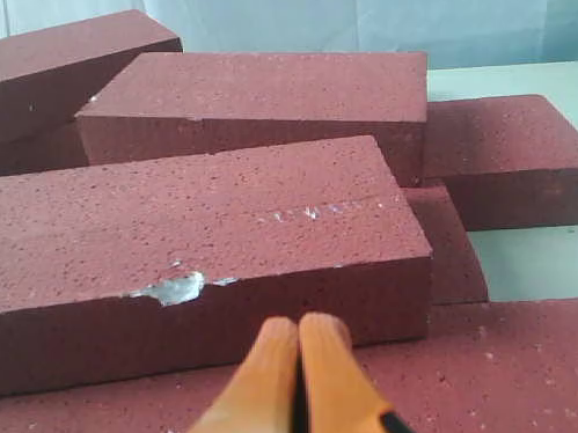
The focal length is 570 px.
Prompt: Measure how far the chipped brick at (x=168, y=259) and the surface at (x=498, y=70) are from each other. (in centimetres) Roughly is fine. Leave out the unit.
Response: 52

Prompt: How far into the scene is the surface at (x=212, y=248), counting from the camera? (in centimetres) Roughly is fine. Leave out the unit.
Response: 26

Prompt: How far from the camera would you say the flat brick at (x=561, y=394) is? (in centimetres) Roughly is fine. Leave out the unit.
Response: 24

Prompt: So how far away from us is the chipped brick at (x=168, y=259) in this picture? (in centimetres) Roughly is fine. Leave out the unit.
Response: 25

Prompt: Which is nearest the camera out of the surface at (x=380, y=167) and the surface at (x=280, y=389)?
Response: surface at (x=280, y=389)

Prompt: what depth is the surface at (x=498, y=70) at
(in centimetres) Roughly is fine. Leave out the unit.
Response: 64

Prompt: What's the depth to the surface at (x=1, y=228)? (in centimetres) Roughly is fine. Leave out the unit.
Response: 29

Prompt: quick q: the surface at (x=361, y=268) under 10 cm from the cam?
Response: No.

